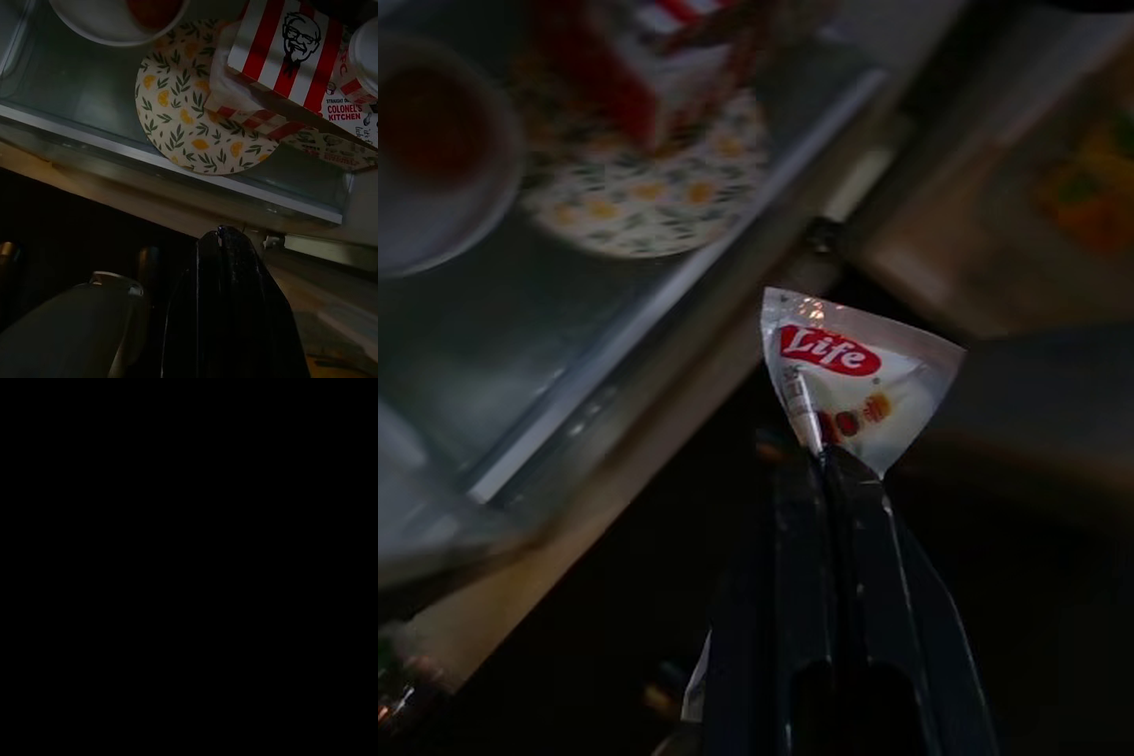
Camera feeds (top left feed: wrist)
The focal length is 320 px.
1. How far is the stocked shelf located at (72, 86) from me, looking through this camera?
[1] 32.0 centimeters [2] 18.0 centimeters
[1]
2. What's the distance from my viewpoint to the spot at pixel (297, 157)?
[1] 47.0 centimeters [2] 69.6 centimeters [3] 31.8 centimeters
[3]
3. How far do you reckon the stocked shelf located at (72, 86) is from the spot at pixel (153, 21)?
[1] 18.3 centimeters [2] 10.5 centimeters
[2]
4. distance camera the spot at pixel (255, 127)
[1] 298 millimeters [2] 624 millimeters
[1]
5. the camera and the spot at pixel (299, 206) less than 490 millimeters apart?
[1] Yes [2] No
[1]
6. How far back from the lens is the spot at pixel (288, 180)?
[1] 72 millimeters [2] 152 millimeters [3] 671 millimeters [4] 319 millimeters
[4]
